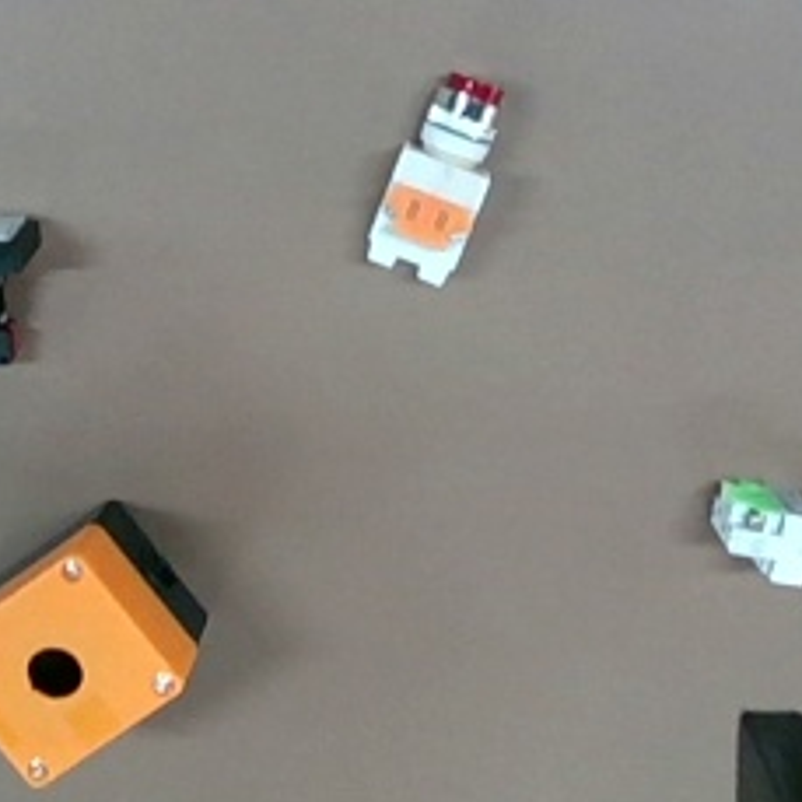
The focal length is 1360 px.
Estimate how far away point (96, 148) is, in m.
0.556
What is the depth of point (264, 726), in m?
0.601
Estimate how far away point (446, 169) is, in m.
0.533
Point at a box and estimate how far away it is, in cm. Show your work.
Position in the image: (71, 646)
Endpoints: (17, 574), (131, 725)
Apparent size = √((131 - 17)² + (725 - 574)²) = 189 px
True size ≈ 7.6 cm
Depth = focal length · true size / apparent size = 1360 · 7.6 / 189 = 54.7 cm
